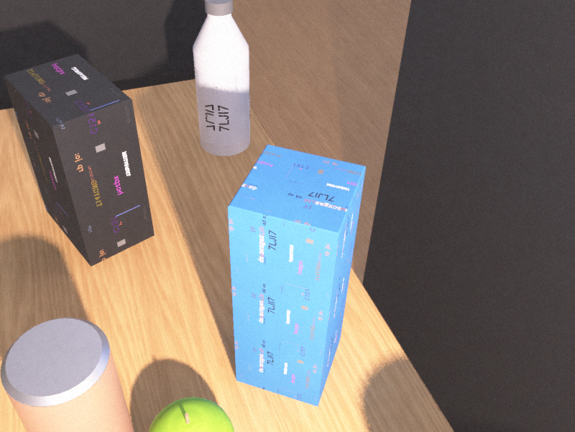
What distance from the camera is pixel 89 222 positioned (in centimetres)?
56.2

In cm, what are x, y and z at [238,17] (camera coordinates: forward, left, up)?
(266.4, 22.0, 88.7)

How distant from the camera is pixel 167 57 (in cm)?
95.8

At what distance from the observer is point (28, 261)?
597mm

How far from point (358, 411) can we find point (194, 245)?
0.797 ft

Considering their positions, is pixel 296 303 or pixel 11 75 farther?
pixel 11 75

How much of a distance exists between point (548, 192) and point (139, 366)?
0.54 meters

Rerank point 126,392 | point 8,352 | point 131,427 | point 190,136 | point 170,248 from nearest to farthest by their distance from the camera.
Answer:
point 8,352 → point 131,427 → point 126,392 → point 170,248 → point 190,136

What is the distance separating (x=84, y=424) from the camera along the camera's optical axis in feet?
1.24

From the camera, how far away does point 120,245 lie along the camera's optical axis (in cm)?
60.4

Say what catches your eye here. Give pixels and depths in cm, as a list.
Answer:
- box (84,155): 51.7 cm
- bottle (222,82): 66.9 cm

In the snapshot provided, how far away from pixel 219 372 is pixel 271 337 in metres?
0.09

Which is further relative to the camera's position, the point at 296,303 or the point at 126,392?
the point at 126,392

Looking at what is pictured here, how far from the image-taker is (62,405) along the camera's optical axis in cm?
35.5

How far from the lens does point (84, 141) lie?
20.07 inches

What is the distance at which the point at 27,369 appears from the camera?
14.40 inches

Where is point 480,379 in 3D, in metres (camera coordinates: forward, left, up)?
(0.995, -0.323, -0.274)

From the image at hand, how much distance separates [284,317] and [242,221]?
3.51 inches
